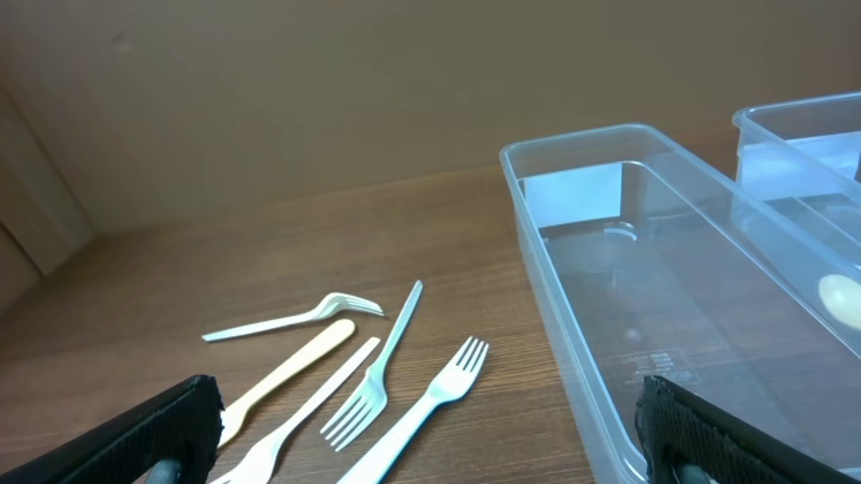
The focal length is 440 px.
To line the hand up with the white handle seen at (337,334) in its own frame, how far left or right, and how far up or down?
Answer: left 3.1 inches, then down 6.2 inches
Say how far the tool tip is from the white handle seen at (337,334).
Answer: 11.2 inches
